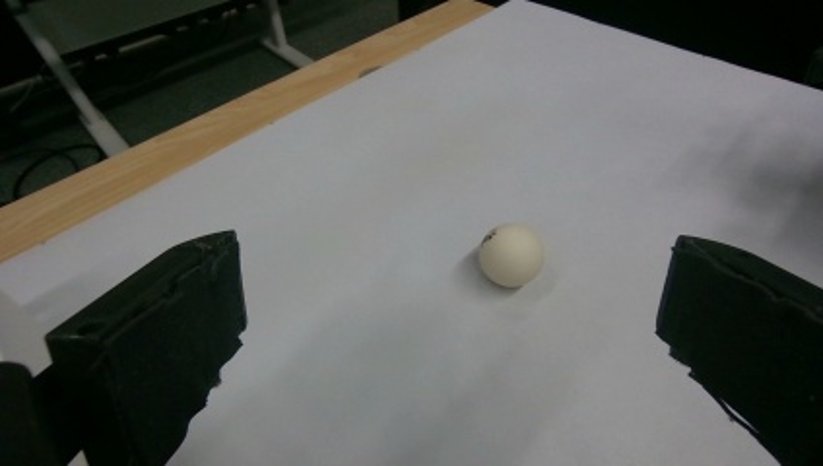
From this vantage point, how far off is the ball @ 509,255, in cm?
25.0 centimetres.
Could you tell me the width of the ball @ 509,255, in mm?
40 millimetres.
